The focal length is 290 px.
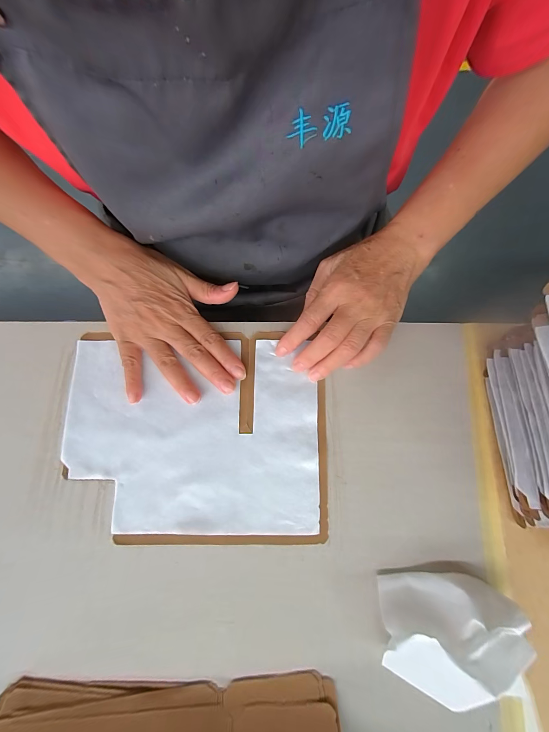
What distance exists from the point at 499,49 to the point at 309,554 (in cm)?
40.0

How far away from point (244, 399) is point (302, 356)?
70 mm

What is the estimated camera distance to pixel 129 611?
9.68 inches

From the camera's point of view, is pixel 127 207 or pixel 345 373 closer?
pixel 127 207

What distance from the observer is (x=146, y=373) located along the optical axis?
0.28 metres

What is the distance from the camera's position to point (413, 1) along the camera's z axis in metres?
0.13

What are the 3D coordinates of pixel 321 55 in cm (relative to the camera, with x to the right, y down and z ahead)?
(2.5, -16.2, 14.9)

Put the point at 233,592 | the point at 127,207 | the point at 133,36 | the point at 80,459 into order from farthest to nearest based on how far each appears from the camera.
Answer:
1. the point at 80,459
2. the point at 233,592
3. the point at 127,207
4. the point at 133,36

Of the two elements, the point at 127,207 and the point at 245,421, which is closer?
the point at 127,207

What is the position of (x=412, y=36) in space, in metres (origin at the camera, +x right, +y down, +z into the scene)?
(0.068, -0.163, 0.142)

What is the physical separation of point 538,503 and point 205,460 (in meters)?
0.28

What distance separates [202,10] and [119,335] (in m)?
0.23

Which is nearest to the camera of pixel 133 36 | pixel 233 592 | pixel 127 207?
pixel 133 36

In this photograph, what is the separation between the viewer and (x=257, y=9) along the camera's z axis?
0.408 feet

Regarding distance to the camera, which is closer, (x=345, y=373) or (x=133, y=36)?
(x=133, y=36)

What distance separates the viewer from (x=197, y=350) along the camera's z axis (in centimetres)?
27.3

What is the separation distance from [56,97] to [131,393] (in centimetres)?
20.8

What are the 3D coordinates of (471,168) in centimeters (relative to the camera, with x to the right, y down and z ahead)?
(16.7, -16.8, 24.3)

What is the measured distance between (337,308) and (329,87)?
14.3 cm

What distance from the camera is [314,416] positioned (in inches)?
10.76

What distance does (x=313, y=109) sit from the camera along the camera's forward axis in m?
0.17

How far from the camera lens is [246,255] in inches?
11.36

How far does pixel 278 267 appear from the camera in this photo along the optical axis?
0.30 metres
